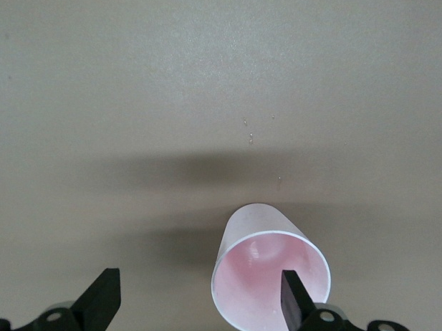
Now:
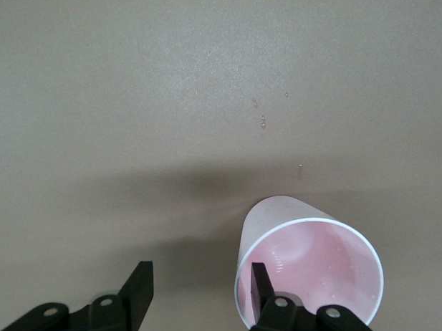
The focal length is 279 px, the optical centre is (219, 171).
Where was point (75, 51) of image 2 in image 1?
[91, 60]
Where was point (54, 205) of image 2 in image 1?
[61, 192]
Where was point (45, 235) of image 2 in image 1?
[51, 217]
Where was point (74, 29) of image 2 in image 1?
[91, 40]
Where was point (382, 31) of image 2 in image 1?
[362, 70]
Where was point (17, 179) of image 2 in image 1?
[30, 166]
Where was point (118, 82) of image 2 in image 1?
[127, 91]
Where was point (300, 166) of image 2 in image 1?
[279, 179]
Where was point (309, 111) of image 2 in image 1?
[292, 132]
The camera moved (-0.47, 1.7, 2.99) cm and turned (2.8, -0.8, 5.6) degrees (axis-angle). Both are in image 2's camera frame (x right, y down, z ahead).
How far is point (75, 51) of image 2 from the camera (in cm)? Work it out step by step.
Match in image 1: (91, 60)
Lens distortion: small
Without the rotation = (91, 60) rotated by (-2.8, 0.8, -5.6) degrees = (88, 89)
Parallax in y = 89 - 51 = 38 px
Pixels from centre = 89 - 171 = -82 px
Depth = (focal length * move down - pixels from centre * move ahead) / parallax = (279 * 1.7 - (-82) * 2.99) / 38 = (474.3 - (-245.18)) / 38 = 719.48 / 38 = 18.9 cm
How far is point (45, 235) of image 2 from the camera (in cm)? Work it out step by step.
Match in image 1: (51, 217)
Lens distortion: small
Without the rotation = (51, 217) rotated by (-2.8, 0.8, -5.6) degrees = (60, 247)
Parallax in x = 60 - 45 = 15 px
Pixels from centre = 60 - 219 = -159 px
Depth = (focal length * move right - pixels from centre * move ahead) / parallax = (279 * (-0.47) - (-159) * 2.99) / 15 = (-131.13 - (-475.41)) / 15 = 344.28 / 15 = 23.0 cm
